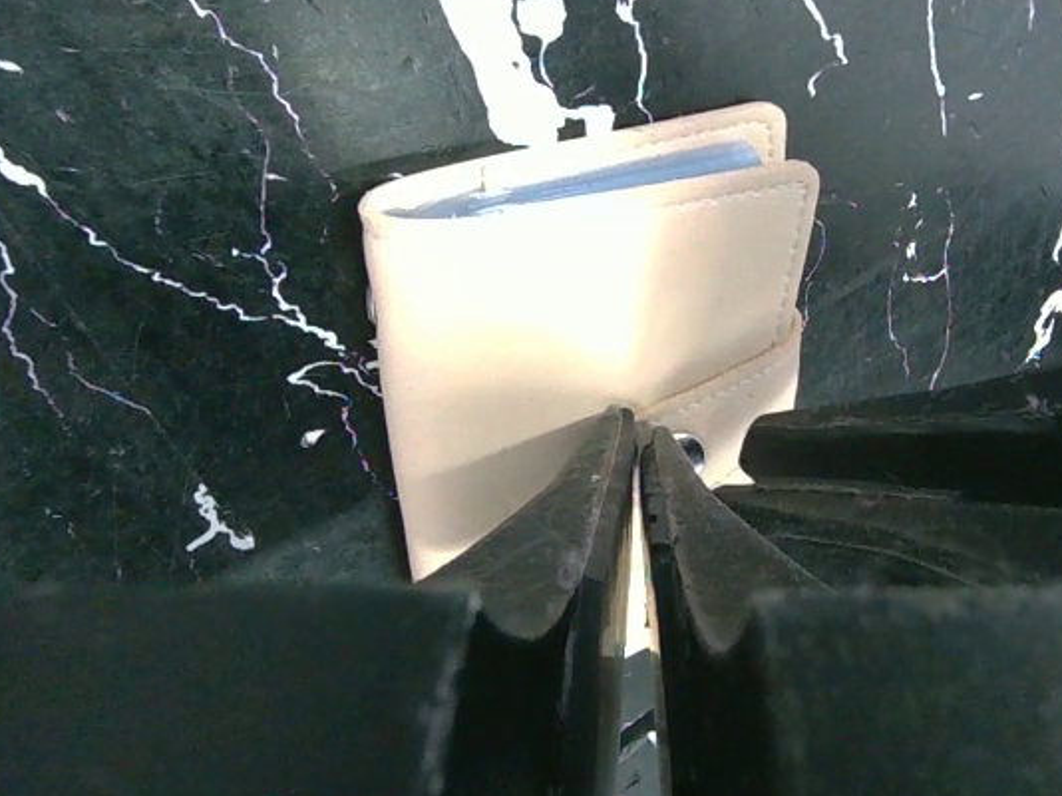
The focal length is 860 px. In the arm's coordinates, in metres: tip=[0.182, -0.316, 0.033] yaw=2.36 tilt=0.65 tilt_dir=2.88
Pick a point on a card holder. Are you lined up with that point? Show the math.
Card holder: pixel (583, 329)
Where the gripper would land, going straight down: (579, 385)
Offset right in the image ≈ -0.006 m
Offset up in the image ≈ 0.022 m
Image right, in the arm's axes = (cos(yaw), sin(yaw)) = (cos(2.36), sin(2.36)) = (-0.710, 0.704)
Image up, in the arm's axes = (-sin(yaw), cos(yaw)) = (-0.704, -0.710)
Move = offset right × image right + offset up × image up = -0.006 × (-0.710, 0.704) + 0.022 × (-0.704, -0.710) = (-0.011, -0.020) m
Goal = tip + move = (0.182, -0.316) + (-0.011, -0.020) = (0.171, -0.336) m
Length of the move = √((-0.011)² + (-0.020)²) = 0.023 m
Lined up (within 0.02 m)? 0.023 ≥ 0.02, so no
